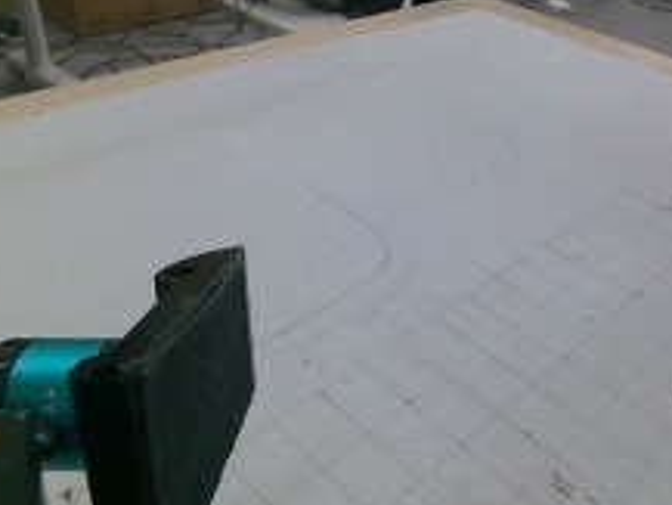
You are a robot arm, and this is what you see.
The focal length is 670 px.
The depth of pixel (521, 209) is 33.2 cm.
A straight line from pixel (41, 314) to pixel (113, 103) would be 18.5 cm long.
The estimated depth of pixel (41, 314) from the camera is 26.2 cm.
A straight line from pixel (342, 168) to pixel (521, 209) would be 9.6 cm long.
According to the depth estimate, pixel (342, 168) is 35.7 cm from the camera.
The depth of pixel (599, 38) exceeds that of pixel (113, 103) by 16.6 cm.
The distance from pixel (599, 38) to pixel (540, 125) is 22.3 cm.
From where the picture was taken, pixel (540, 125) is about 41.2 cm away.
